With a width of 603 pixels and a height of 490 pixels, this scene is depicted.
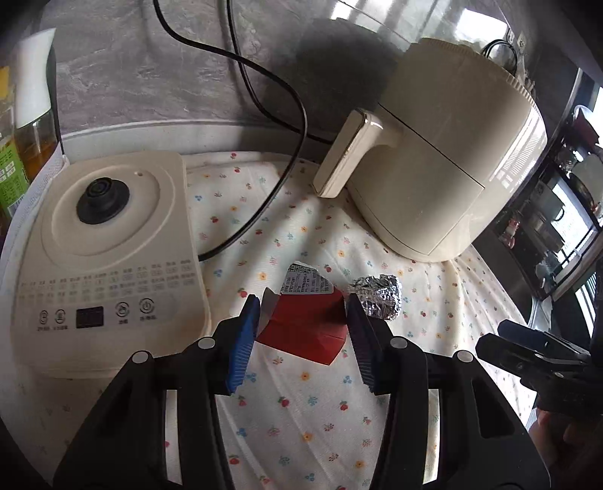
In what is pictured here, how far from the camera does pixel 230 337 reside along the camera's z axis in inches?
3.20

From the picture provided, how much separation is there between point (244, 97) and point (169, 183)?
6.11 inches

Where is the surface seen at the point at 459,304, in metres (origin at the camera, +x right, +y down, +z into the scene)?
(0.203, 0.081, 0.241)

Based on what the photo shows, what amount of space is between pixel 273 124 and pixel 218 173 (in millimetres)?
118

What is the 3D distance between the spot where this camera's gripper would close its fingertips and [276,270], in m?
0.071

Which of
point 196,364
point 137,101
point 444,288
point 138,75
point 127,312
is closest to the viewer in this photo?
point 196,364

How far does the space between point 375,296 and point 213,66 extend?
0.300m

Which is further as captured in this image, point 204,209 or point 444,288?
point 444,288

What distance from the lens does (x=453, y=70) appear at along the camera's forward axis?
0.464 feet

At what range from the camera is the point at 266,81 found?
0.808ft

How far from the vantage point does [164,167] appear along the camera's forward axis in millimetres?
202

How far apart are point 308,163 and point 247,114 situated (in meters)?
0.110

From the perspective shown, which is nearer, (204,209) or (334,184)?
(204,209)

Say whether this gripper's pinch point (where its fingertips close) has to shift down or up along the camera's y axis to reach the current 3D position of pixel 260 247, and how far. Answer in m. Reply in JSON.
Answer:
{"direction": "up", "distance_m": 0.030}

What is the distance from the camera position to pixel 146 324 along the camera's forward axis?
111mm

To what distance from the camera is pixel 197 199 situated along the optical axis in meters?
0.210

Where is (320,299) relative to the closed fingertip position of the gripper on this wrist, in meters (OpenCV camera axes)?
(0.011, -0.004, -0.009)

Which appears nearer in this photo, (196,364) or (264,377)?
(196,364)

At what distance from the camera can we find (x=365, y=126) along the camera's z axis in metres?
0.198

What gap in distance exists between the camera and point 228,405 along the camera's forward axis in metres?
0.117

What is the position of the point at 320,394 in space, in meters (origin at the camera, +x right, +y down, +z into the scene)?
(0.014, 0.110, 0.142)

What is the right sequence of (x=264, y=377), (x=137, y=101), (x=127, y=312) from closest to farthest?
(x=127, y=312) < (x=264, y=377) < (x=137, y=101)

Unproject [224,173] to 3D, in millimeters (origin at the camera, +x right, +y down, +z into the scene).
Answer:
(-86, -76, 242)

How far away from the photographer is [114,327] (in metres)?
0.100

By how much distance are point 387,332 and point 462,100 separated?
214 mm

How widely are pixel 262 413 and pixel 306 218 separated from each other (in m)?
0.195

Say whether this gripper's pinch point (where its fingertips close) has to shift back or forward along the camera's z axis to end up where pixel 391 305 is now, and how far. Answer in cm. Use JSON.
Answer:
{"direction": "forward", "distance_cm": 4.1}
